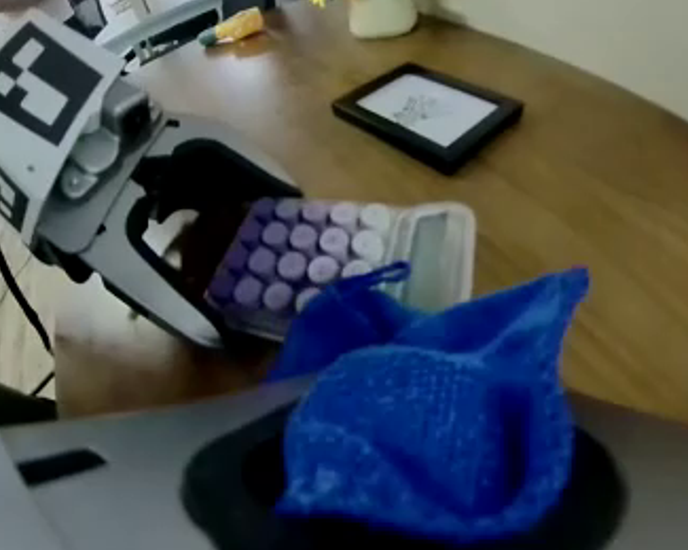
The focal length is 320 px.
Work out how far the calculator at x=331, y=254 is from the camera's viewpoint. Answer in cm.

about 18.2 cm

Can you see whether the spot at pixel x=661, y=326 or the spot at pixel x=682, y=176 is farther from the camera?

the spot at pixel x=682, y=176

Tell me which of the spot at pixel x=526, y=123 and the spot at pixel x=185, y=123 sits nearer to the lens.

the spot at pixel x=185, y=123

Would you say the spot at pixel x=346, y=123 sits under 40 cm away from the camera? (yes/no)

yes

Report the depth value at the spot at pixel x=598, y=273. Answer in cm.

about 16.0 cm

